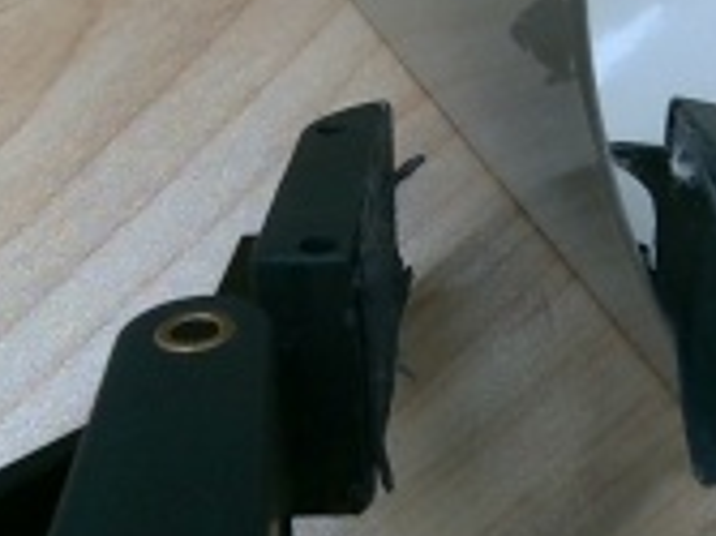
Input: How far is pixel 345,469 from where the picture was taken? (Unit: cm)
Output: Around 7.9 cm
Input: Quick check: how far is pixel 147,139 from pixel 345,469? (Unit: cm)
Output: Around 6.6 cm
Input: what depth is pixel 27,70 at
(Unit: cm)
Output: Around 13.7 cm
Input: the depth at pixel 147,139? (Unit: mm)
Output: Around 128 mm
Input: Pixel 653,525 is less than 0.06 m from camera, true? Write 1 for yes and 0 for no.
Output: 0
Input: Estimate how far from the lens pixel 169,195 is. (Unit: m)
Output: Around 0.124 m
